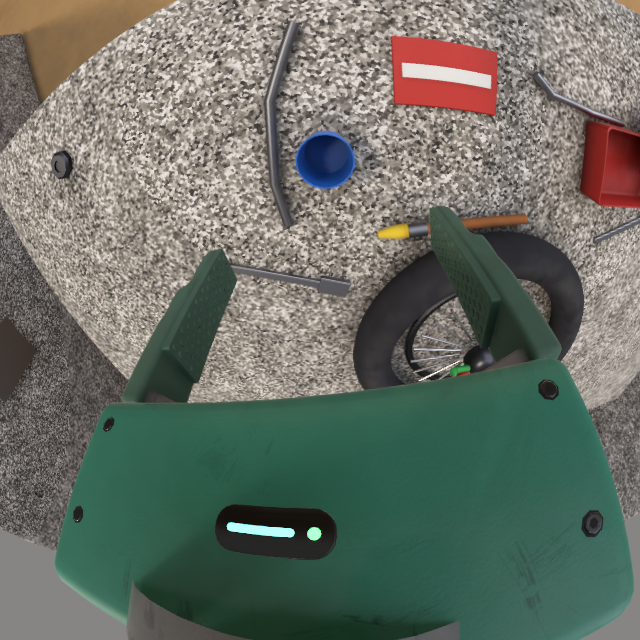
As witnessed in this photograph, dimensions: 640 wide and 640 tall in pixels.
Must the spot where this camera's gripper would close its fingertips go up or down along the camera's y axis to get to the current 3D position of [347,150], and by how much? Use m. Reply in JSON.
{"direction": "up", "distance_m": 0.158}

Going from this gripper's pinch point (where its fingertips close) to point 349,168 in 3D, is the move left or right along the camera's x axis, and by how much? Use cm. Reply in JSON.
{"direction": "right", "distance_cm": 2.8}

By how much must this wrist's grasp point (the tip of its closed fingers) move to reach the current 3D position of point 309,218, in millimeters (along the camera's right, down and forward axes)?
(-17, -96, 229)

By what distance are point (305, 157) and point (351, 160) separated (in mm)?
63

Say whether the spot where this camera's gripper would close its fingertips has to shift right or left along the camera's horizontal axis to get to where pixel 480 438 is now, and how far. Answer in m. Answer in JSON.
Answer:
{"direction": "right", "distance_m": 0.022}

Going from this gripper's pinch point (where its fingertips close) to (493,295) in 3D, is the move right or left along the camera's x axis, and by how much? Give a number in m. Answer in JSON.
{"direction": "right", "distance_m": 0.048}

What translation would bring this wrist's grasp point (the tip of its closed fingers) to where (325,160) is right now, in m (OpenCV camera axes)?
(0.004, -0.149, 0.166)

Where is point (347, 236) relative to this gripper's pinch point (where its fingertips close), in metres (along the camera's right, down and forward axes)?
(0.035, -0.076, 0.245)

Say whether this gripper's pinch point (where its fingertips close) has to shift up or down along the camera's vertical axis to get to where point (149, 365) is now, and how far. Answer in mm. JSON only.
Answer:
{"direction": "down", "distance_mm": 53}

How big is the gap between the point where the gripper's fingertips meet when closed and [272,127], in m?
0.23

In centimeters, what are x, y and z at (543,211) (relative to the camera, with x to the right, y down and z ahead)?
(33.4, -16.2, 32.6)

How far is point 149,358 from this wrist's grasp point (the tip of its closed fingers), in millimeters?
96

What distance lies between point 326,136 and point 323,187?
2.78 inches

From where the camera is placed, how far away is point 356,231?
0.38 m

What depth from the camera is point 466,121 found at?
26.3cm

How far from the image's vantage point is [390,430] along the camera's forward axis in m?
0.04

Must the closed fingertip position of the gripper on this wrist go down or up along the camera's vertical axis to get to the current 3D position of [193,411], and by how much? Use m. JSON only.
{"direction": "down", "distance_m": 0.056}

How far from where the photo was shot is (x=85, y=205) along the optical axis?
13.41 inches

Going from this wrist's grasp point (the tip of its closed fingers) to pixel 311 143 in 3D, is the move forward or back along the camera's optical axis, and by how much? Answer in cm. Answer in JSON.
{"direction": "forward", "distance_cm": 15.2}

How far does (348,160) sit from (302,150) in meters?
0.05
